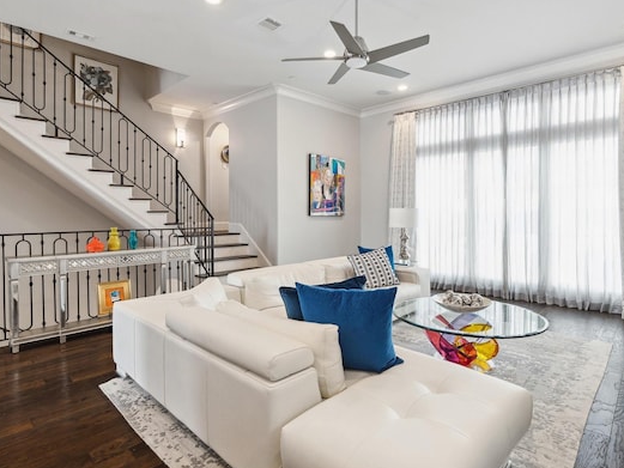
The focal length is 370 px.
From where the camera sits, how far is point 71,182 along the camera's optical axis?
16.6ft

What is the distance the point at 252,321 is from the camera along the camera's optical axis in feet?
6.55

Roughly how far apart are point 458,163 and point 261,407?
17.0 feet

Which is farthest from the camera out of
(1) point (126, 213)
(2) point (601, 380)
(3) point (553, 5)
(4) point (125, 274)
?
(4) point (125, 274)

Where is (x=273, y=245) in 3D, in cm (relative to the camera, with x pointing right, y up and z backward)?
(-58, -18, -562)

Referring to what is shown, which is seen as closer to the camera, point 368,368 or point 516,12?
point 368,368

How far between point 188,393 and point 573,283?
4.85 metres

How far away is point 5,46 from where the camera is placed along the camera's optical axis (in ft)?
17.2

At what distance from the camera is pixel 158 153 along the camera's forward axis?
671cm

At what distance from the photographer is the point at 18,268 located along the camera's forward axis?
3.50 meters

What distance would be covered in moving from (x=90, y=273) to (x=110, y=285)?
246cm

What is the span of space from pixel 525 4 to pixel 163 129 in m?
5.72

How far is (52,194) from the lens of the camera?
568cm

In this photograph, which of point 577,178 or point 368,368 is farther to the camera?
point 577,178

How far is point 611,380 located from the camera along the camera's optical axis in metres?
2.74

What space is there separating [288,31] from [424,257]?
3937 mm

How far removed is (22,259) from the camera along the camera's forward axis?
3.56 meters

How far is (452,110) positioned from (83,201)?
600 cm

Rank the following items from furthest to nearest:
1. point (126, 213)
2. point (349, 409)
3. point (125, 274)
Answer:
point (125, 274) → point (126, 213) → point (349, 409)

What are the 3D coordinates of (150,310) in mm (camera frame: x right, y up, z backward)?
(-1130, -536, -2599)

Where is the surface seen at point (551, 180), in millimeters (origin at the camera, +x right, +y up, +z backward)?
(3126, 703, -4811)

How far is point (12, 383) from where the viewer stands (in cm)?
279

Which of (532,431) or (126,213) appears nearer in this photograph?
(532,431)
